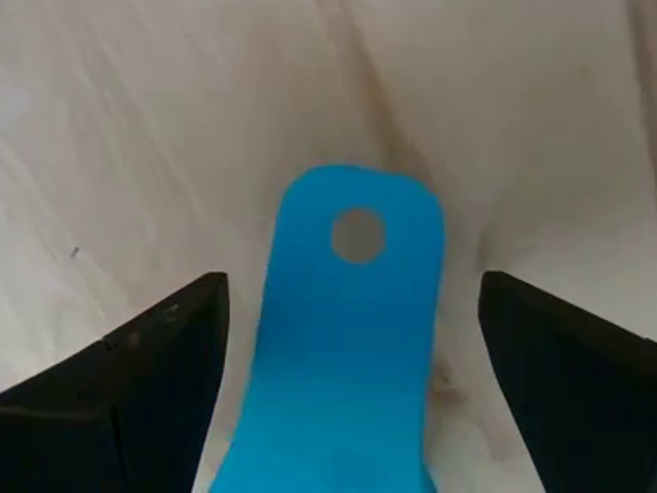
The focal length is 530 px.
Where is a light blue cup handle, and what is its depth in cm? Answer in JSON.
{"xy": [334, 404], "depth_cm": 8.9}
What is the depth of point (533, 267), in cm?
10.7
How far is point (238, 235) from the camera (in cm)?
12.0
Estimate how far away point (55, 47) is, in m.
0.107
